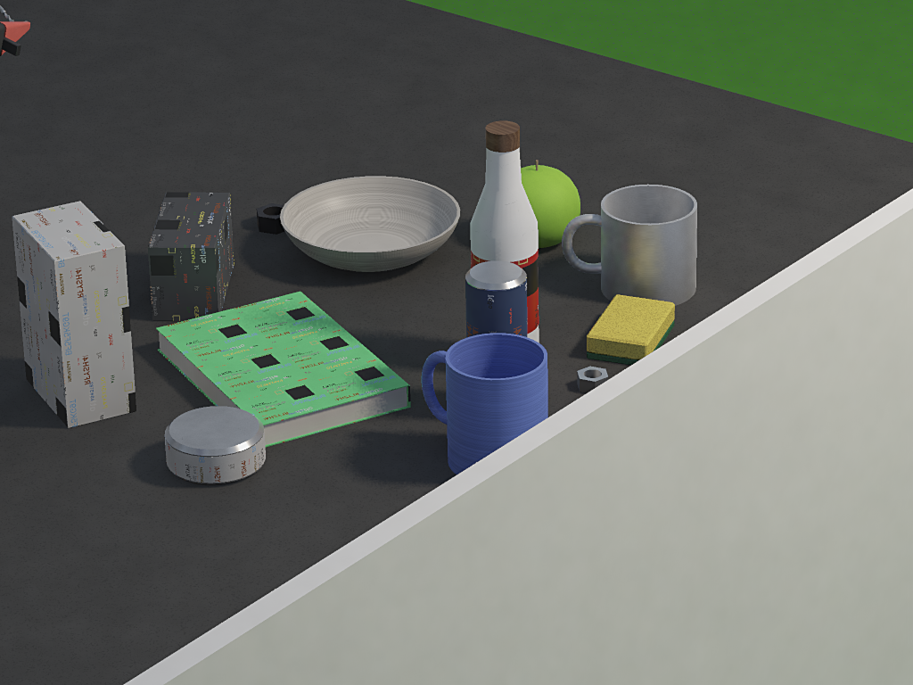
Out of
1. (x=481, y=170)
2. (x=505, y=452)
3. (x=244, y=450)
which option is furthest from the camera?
(x=481, y=170)

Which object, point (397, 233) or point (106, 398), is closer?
point (106, 398)

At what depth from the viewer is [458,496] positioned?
7.528ft

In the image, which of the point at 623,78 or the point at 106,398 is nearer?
the point at 106,398

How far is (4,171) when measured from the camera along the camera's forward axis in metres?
3.42

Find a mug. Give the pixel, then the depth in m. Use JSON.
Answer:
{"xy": [488, 393], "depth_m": 2.783}

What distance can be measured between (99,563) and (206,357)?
0.33 metres

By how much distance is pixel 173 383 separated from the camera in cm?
299.7

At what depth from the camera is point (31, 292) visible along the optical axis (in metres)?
2.93

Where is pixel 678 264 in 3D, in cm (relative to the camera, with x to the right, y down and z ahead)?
(20.6, -7.2, 309.8)

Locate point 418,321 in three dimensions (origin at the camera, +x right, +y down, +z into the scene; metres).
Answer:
(-0.035, -0.019, 3.096)

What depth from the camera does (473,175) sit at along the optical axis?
133.28 inches

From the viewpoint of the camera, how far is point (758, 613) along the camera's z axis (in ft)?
8.79

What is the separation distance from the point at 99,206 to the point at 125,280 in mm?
459

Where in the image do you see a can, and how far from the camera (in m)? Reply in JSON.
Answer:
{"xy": [215, 445], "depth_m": 2.821}

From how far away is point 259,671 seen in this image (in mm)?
2168

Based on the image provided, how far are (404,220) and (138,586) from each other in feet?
2.27

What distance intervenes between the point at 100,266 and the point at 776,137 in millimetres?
875

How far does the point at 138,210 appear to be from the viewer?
332.5 centimetres
